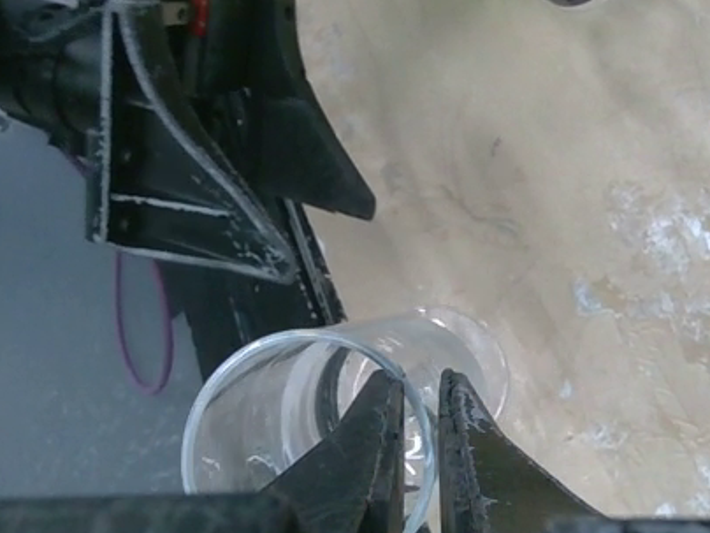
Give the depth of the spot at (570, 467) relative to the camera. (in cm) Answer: 38 cm
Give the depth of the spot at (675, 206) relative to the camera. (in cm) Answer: 37 cm
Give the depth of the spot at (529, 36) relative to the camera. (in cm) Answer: 45 cm
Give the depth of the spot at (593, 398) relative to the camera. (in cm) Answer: 38 cm
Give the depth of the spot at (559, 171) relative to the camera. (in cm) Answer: 42 cm
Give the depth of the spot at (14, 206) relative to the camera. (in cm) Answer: 81 cm
